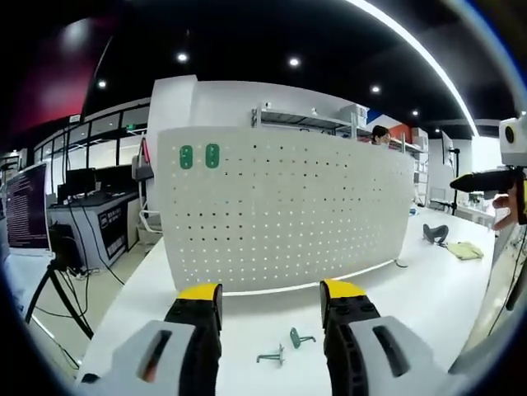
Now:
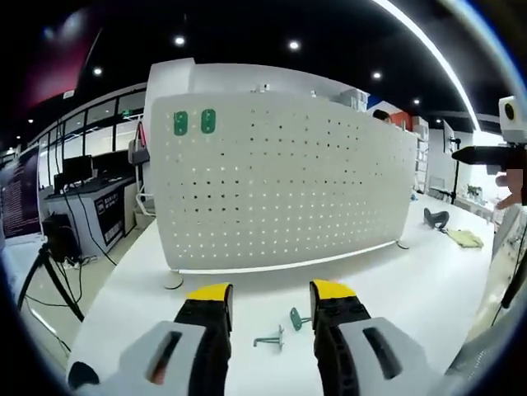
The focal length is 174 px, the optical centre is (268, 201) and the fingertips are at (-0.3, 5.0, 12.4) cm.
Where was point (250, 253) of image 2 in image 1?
[253, 278]
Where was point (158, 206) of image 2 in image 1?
[166, 234]
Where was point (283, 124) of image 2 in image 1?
[283, 159]
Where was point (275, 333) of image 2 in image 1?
[275, 350]
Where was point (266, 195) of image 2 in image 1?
[268, 226]
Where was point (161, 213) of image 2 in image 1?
[169, 240]
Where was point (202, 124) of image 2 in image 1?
[207, 158]
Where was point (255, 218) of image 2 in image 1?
[258, 245]
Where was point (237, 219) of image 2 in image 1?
[241, 248]
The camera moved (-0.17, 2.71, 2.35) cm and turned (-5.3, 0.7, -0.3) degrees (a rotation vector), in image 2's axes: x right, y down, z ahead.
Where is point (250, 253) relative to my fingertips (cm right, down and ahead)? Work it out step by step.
In image 1: (253, 278)
Lens distortion: small
Without the rotation = (253, 278) rotated by (5.3, -0.7, 0.3) degrees = (251, 259)
Disparity in y = 259 - 253 = 6 px, too small to triangulate
Depth by eye: about 36.0 cm
Right of the camera: about -3.7 cm
Down from the camera: about 11.1 cm
From the fingertips = (right, down, depth) - fingertips = (-3.7, 11.1, 36.0) - (-0.3, 5.0, 12.4) = (-3.4, 6.1, 23.6) cm
Between the fingers? no
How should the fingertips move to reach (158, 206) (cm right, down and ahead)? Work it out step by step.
In image 1: (166, 234)
Lens distortion: too large to triangulate
Depth by eye: about 28.8 cm
Right of the camera: about -21.1 cm
Down from the camera: about 0.9 cm
From the fingertips = (right, down, depth) - fingertips = (-21.1, 0.9, 28.8) - (-0.3, 5.0, 12.4) = (-20.8, -4.1, 16.4) cm
Between the fingers? no
